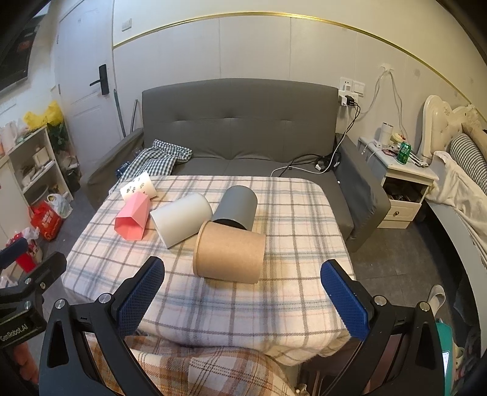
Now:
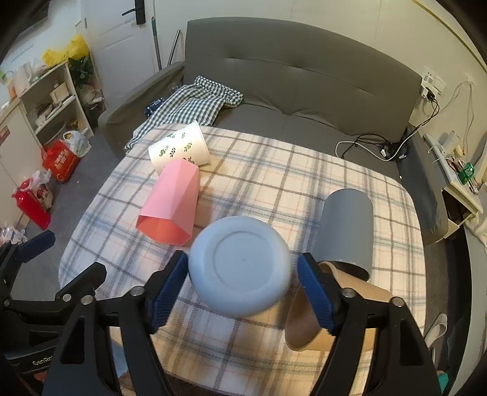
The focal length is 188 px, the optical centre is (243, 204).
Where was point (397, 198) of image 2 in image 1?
[301, 189]
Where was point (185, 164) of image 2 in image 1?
[140, 194]
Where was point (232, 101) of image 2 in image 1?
[183, 157]
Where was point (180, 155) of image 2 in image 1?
[138, 190]
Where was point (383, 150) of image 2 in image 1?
[317, 165]
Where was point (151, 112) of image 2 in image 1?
[121, 173]
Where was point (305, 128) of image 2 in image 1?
[244, 166]
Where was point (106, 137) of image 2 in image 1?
[87, 195]
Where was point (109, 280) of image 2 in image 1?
[97, 265]
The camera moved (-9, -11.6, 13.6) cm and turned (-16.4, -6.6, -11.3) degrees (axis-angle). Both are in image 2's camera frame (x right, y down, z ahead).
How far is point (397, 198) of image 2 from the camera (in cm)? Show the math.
Same point in image 1: (301, 189)
Lens distortion: too large to triangulate
Depth: about 28.0 cm
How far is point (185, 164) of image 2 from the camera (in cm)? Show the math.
Same point in image 1: (140, 194)
Lens distortion: too large to triangulate
Depth: about 22.6 cm
